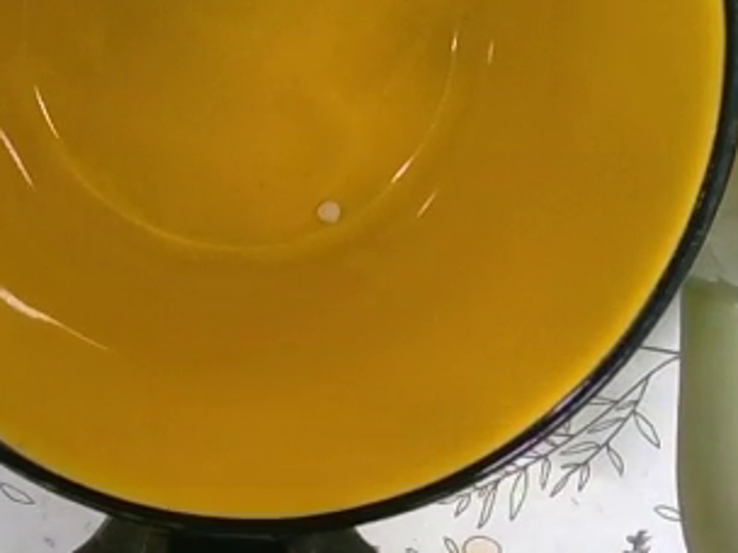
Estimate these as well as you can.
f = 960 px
<question>The spot at pixel column 659, row 496 and the spot at pixel column 285, row 440: which is further from the camera?</question>
<answer>spot at pixel column 659, row 496</answer>
<question>how far between the spot at pixel column 285, row 440 and the spot at pixel column 103, row 333
(Unit: millimetres)</question>
<answer>28</answer>
<question>Is distance camera to the spot at pixel column 103, row 333 smaller than 200 millimeters?</question>
<answer>Yes</answer>
<question>How far do you reckon the spot at pixel column 263, row 287 is from the spot at pixel column 331, row 10 (millimetres)?</question>
<answer>46</answer>
<question>The spot at pixel column 263, row 287 is less than 320 millimeters from camera, true?</question>
<answer>Yes</answer>
<question>What's the camera depth reading for the spot at pixel column 331, row 10 (millimetres)?</question>
<answer>153</answer>
<question>please estimate depth for the spot at pixel column 722, row 447
(Unit: millimetres)</question>
<answer>161</answer>
